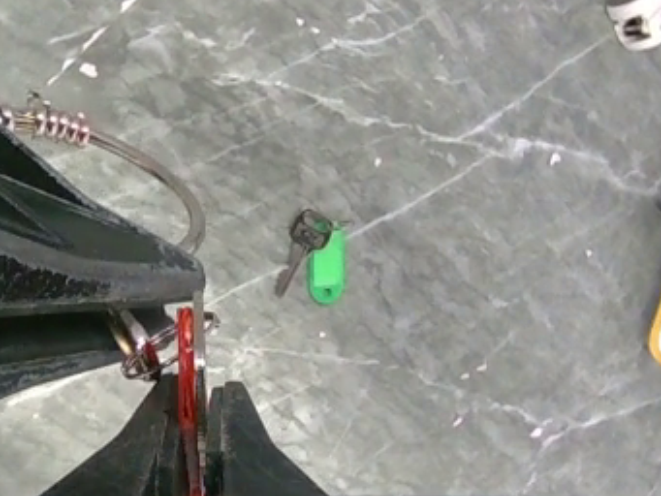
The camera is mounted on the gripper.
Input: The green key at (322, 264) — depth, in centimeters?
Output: About 45.1 centimeters.
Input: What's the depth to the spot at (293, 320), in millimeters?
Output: About 450 millimeters.
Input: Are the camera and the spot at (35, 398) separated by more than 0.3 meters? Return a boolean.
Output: True
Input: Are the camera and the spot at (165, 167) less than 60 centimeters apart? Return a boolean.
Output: True
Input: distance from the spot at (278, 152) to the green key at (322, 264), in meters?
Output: About 0.071 meters.
